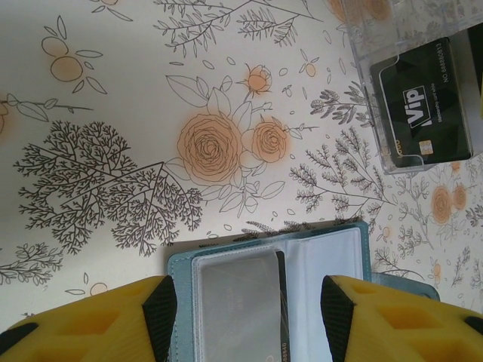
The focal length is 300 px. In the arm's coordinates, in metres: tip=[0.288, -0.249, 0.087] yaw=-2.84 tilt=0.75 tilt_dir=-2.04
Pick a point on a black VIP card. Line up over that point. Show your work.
Black VIP card: pixel (423, 102)
Spot straight below the gripper: (179, 257)
Gap right in the picture ≈ 0.188 m
Gap up in the picture ≈ 0.102 m
Picture right, in the arm's axes = (cos(yaw), sin(yaw)) = (cos(-2.84), sin(-2.84)) = (-0.955, -0.297)
Picture up, in the arm's axes = (-sin(yaw), cos(yaw)) = (0.297, -0.955)
Move = gap right × picture right + gap up × picture up = 0.188 × (-0.955, -0.297) + 0.102 × (0.297, -0.955) = (-0.149, -0.153) m
New position = tip + move = (0.288, -0.249) + (-0.149, -0.153) = (0.139, -0.402) m
Distance to move = √((-0.149)² + (-0.153)²) = 0.214 m
Lined up already (within 0.02 m)? 0.214 ≥ 0.02, so no
